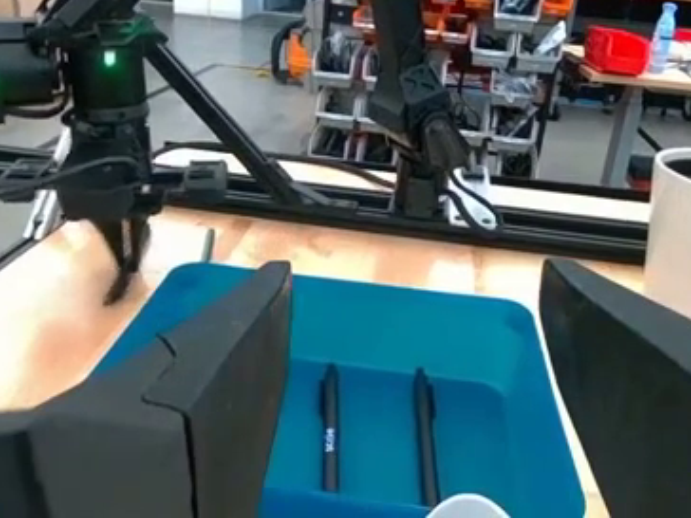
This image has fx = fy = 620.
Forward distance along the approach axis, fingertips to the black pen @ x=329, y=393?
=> 0.237 metres
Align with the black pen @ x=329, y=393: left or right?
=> left
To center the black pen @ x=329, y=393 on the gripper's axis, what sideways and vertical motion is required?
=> left by 0.029 metres; down by 0.223 metres
